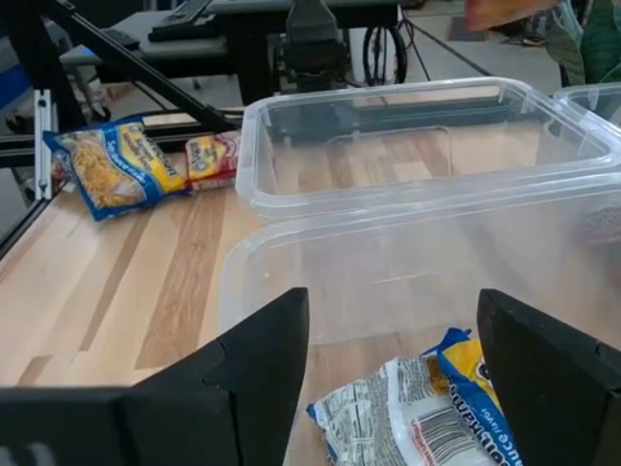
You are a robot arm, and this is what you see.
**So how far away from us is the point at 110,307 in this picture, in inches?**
16.3

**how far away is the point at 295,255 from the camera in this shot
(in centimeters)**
22.7

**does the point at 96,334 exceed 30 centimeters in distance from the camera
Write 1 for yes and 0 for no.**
1

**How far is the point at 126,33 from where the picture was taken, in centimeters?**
129.2

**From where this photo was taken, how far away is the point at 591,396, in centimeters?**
5.8

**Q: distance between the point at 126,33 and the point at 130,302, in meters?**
1.152

